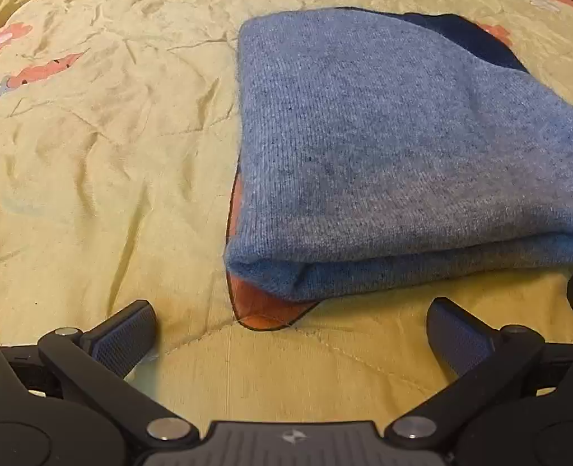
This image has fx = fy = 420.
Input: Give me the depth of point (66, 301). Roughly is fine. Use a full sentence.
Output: The depth of point (66, 301) is 15 centimetres.
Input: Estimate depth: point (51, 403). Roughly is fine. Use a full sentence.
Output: From the lens, point (51, 403) is about 6 centimetres away.
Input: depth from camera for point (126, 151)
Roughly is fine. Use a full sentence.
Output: Measured from the camera, point (126, 151) is 22 centimetres away.
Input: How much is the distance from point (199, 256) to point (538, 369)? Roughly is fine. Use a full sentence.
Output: Going straight from point (199, 256) to point (538, 369) covers 13 centimetres.
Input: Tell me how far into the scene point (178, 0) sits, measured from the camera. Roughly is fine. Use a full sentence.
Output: Seen from the camera, point (178, 0) lies at a depth of 43 centimetres.
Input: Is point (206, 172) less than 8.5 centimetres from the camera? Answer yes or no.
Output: No.
